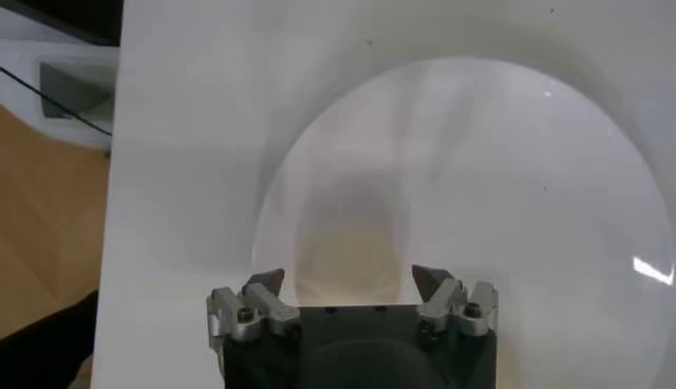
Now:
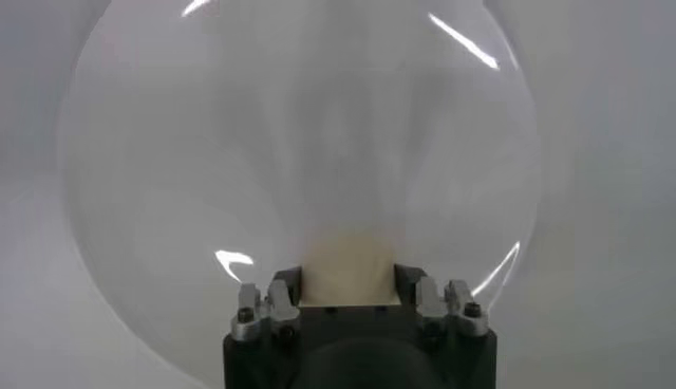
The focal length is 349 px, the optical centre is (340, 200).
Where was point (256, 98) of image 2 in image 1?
[411, 203]
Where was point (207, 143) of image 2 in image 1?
[364, 236]
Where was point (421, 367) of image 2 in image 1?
on the gripper
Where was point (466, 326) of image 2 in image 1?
on the gripper
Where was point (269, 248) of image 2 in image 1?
hidden
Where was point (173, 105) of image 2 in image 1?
[343, 201]
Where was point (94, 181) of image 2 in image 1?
[273, 260]
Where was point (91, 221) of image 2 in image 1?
hidden
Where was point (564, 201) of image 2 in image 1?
out of view
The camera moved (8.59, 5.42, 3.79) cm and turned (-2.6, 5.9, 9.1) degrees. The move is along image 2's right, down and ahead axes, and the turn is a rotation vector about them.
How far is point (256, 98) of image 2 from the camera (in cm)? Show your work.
In image 1: (411, 203)
Lens distortion: small
With the camera's turn undone = (411, 203) rotated by (2.6, -5.9, -9.1) degrees = (373, 179)
Shift in x = 373 - 256 = 117 px
Pixels from centre = 373 - 340 = 33 px
Depth = (focal length · move right - pixels from centre · move ahead) / shift = (349 · 8.59 - 33 · 3.79) / 117 = (2997.91 - 125.07) / 117 = 2872.84 / 117 = 24.6 cm
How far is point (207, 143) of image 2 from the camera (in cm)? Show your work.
In image 1: (364, 236)
Lens distortion: small
With the camera's turn undone = (364, 236) rotated by (2.6, -5.9, -9.1) degrees = (332, 219)
Shift in x = 332 - 207 = 125 px
Pixels from centre = 332 - 340 = -8 px
Depth = (focal length · move right - pixels from centre · move ahead) / shift = (349 · 8.59 - (-8) · 3.79) / 125 = (2997.91 - (-30.32)) / 125 = 3028.23 / 125 = 24.2 cm
